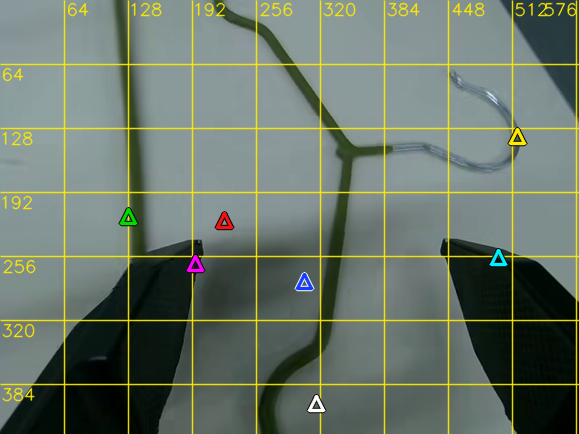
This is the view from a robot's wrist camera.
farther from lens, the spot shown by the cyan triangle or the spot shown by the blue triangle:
the spot shown by the blue triangle
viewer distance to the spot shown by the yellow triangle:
6.5 in
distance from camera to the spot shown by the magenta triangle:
3.7 in
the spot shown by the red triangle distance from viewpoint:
4.8 in
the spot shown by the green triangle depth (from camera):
4.6 in
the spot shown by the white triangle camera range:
4.1 in
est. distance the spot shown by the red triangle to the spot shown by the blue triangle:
1.3 in
